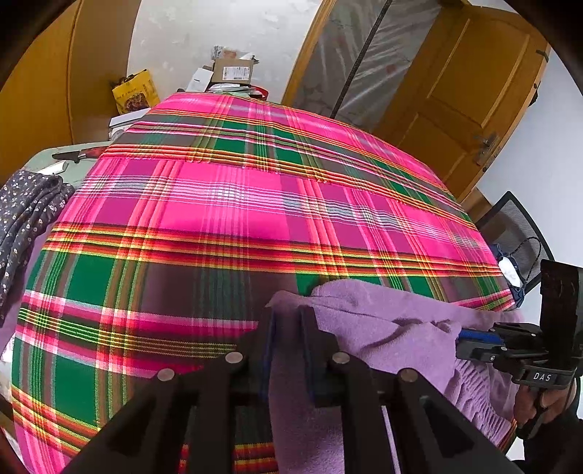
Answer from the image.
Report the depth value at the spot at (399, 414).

Around 5 centimetres

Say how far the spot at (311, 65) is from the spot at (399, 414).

Around 166 centimetres

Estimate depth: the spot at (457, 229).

Around 36 centimetres

